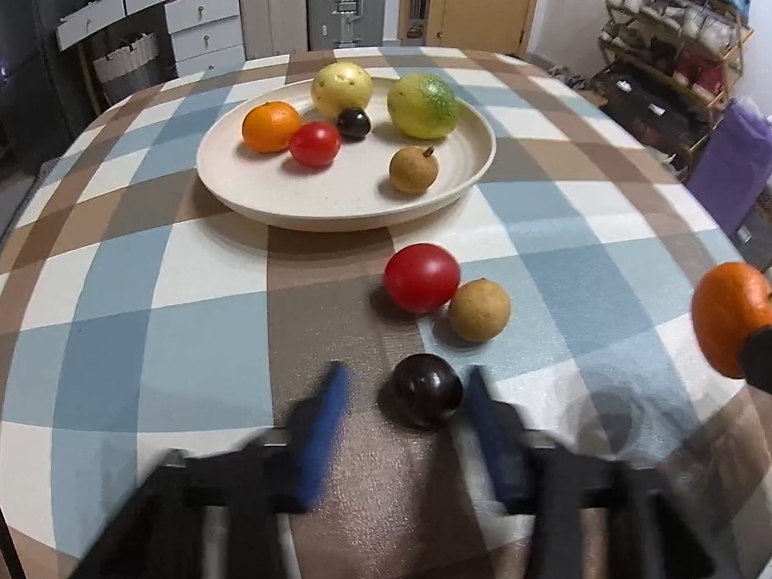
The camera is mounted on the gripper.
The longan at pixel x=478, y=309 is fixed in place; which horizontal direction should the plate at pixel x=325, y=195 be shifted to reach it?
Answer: right
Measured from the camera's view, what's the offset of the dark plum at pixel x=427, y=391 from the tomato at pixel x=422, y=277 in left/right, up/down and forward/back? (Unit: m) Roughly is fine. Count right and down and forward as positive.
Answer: 0.00, 0.04, -0.03
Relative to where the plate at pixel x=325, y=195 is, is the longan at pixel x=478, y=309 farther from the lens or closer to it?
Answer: closer
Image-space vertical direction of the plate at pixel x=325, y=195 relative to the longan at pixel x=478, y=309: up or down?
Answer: up
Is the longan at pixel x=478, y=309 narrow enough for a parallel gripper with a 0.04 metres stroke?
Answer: Yes.
